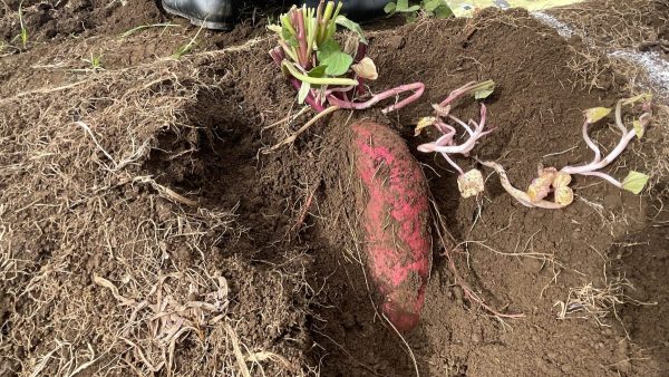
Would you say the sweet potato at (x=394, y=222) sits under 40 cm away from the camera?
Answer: no
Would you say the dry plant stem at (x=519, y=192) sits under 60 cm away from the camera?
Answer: no
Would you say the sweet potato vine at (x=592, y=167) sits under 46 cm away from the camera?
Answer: no
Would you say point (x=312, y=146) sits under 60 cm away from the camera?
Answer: no
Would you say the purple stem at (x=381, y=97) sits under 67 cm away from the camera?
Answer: no
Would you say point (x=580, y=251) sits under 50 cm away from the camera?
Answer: no
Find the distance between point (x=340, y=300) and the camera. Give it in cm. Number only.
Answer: 82.1
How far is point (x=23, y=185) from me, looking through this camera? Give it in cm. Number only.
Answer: 79.1
